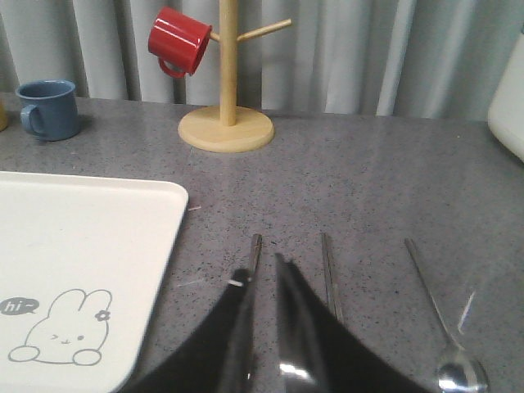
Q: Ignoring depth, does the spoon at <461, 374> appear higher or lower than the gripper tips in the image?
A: Lower.
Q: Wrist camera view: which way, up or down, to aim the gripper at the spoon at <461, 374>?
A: Down.
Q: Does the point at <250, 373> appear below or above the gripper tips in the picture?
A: Below.
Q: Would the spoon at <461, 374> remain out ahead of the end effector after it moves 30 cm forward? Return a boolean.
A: False
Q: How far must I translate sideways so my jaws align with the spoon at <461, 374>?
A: Right by 14.4 cm.
